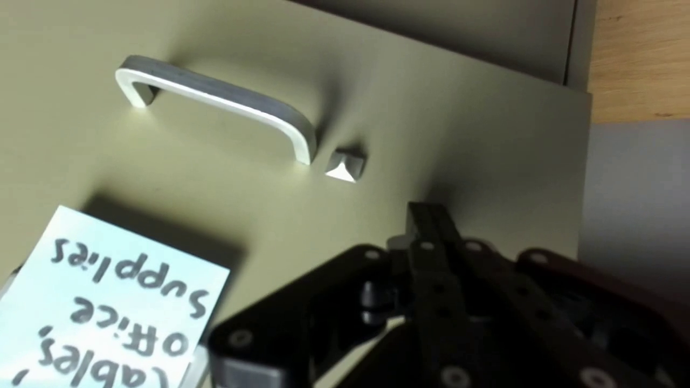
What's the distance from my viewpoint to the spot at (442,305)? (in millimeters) 94 millimeters
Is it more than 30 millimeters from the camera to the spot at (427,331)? Yes
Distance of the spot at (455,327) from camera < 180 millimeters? Yes
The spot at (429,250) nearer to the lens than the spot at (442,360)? No
